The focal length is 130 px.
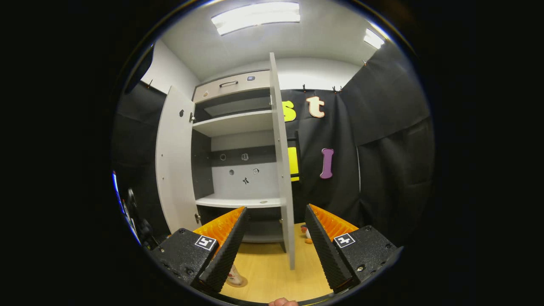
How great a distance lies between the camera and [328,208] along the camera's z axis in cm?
99.4

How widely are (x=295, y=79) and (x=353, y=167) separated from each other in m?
1.158

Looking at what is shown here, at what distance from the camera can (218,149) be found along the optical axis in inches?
31.64

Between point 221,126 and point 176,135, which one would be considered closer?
point 176,135

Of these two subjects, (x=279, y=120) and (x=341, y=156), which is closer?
(x=279, y=120)

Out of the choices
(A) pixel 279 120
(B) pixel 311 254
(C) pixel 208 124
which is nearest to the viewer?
(A) pixel 279 120

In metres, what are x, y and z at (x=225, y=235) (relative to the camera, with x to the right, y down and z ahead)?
(-0.039, 0.069, 0.085)

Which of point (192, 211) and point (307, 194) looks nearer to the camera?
point (192, 211)

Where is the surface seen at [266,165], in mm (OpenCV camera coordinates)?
(-34, 16, 789)

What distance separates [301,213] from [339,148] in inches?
28.00

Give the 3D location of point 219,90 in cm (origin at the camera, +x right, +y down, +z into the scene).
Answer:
(-29.4, -45.8, 55.3)

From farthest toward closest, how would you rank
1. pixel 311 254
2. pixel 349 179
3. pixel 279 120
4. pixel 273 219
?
pixel 349 179
pixel 273 219
pixel 311 254
pixel 279 120

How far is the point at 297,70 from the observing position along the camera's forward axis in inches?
43.30

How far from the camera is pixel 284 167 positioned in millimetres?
275

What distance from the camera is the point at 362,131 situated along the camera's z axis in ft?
2.775

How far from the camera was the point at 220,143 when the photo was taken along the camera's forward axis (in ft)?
2.636

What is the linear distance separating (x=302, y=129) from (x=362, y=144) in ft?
1.844

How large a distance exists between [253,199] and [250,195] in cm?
15.1

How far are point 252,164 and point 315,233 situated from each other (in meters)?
0.716

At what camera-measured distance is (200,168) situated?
66.6cm

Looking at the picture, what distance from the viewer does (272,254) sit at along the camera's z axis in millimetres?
463

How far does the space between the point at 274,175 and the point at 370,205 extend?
3.008 feet

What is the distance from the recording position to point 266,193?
2.549 feet
